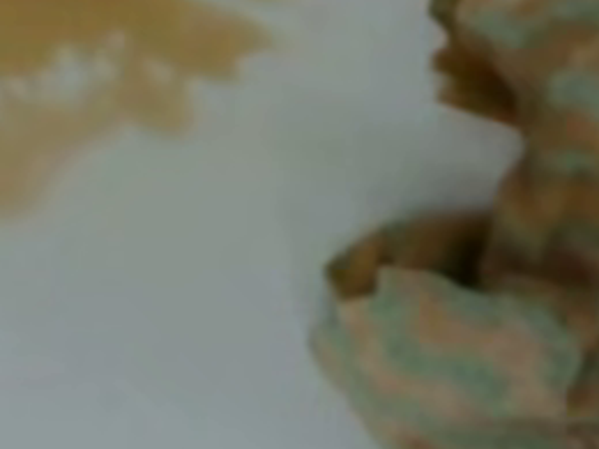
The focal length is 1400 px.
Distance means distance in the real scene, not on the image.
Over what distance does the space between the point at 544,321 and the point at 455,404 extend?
26 mm

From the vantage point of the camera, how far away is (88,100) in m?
0.312

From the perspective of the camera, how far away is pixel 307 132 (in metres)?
0.314

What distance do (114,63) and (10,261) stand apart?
5.0 cm

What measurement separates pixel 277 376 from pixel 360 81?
0.223 ft

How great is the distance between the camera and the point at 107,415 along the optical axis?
313mm

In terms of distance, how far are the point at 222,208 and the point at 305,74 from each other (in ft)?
0.113

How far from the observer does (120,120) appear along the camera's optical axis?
0.313 metres

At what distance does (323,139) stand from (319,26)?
25mm

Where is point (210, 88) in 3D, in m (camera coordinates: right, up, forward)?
(-0.020, 0.030, 0.314)

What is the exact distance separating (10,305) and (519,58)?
0.122 metres

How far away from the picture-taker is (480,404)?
30.5 cm

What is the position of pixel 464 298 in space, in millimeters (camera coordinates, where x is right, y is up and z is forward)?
(34, -15, 299)

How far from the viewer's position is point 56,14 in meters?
0.311

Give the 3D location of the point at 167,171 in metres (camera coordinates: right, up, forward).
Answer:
(-0.029, 0.012, 0.313)

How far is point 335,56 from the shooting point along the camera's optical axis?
1.031ft

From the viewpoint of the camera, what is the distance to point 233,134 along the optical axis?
0.313m

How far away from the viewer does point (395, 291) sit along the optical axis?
302 millimetres
